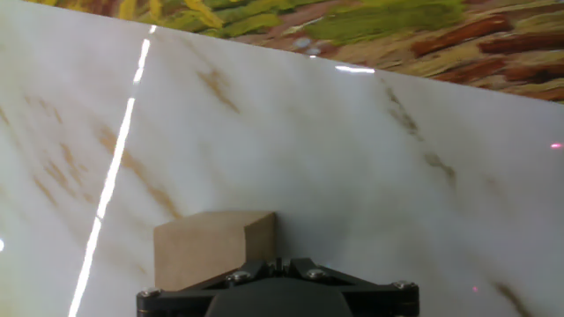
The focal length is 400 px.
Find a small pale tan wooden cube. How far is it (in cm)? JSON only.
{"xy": [206, 242], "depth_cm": 22.7}
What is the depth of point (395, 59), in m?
0.26
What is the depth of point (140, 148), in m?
0.31
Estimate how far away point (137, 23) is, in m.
0.31
